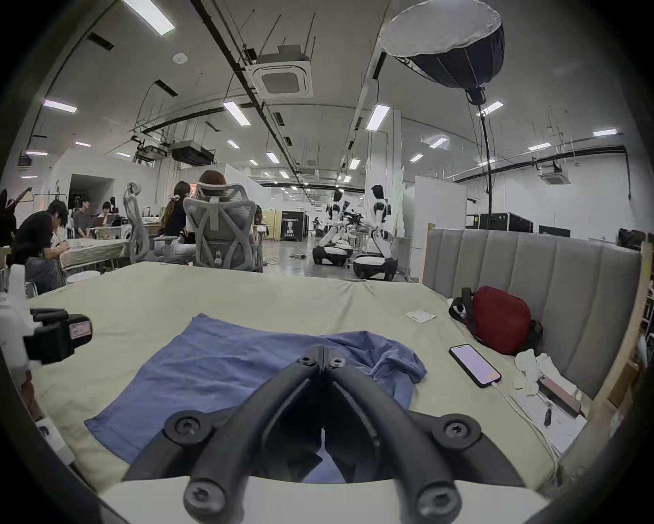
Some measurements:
Q1. From the camera, how far is the spot at pixel [265, 295]?
A: 0.52 m B: 0.74 m C: 1.06 m
A1. B

Q2. the spot at pixel [399, 279] further than 1.4 m from cam
A: No B: Yes
A2. B

Q3. What depth does the camera see the spot at pixel [429, 118] at?
A: 6.95 m B: 4.57 m
A3. B

Q4. Where along the depth axis is the spot at pixel [422, 218], counting from the camera?
A: 2.85 m B: 1.19 m C: 1.84 m D: 0.77 m
A4. A

